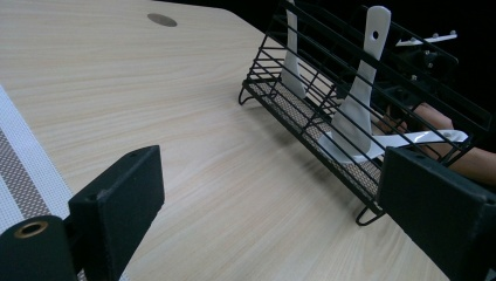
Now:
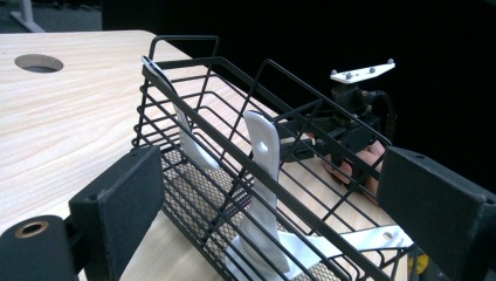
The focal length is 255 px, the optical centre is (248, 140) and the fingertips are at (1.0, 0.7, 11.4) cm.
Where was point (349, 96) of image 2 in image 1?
[412, 57]
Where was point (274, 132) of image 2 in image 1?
[389, 20]
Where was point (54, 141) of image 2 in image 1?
[183, 66]
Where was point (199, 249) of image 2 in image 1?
[297, 137]
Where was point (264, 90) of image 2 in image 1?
[354, 31]
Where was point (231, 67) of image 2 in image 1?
[327, 15]
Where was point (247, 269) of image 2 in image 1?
[336, 150]
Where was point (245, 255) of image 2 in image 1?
[335, 141]
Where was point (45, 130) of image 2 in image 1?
[176, 59]
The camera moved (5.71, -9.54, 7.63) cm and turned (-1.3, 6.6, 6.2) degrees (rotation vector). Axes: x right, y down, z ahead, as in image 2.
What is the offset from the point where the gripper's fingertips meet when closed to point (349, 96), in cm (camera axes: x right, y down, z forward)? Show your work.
Match in image 1: (412, 57)
Lens distortion: small
With the camera's turn undone = (412, 57) rotated by (1.3, -6.6, -6.2) degrees = (365, 41)
Disparity in y = 41 − 96 = -55 px
Pixels from centre = 41 − 140 = -99 px
Depth = (focal length × move down − pixels from centre × move ahead) / disparity = (255 × (-9.54) − (-99) × 7.63) / (-55) = (-2432.7 − (-755.37)) / (-55) = -1677.33 / (-55) = 30.5 cm
Right of the camera = (x − centre x) × depth / focal length = (349 − 248) × 30.5 / 255 = 12.1 cm
Down from the camera = (y − centre y) × depth / focal length = (96 − 140) × 30.5 / 255 = -5.3 cm
Offset = (right, down, depth) − fingertips = (12.1, -5.3, 30.5) − (1.0, 0.7, 11.4) = (11.1, -6.0, 19.1) cm
Between the fingers? no
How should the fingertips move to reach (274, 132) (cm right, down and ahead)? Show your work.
Match in image 1: (389, 20)
Lens distortion: small
With the camera's turn undone = (389, 20) rotated by (1.3, -6.6, -6.2) degrees = (341, 7)
Disparity in y = 7 − 132 = -125 px
Pixels from centre = 7 − 140 = -133 px
Depth = (focal length × move down − pixels from centre × move ahead) / disparity = (255 × (-9.54) − (-133) × 7.63) / (-125) = (-2432.7 − (-1014.79)) / (-125) = -1417.91 / (-125) = 11.3 cm
Right of the camera = (x − centre x) × depth / focal length = (274 − 248) × 11.3 / 255 = 1.2 cm
Down from the camera = (y − centre y) × depth / focal length = (132 − 140) × 11.3 / 255 = -0.4 cm
Offset = (right, down, depth) − fingertips = (1.2, -0.4, 11.3) − (1.0, 0.7, 11.4) = (0.2, -1.1, -0.1) cm
Between the fingers? maybe
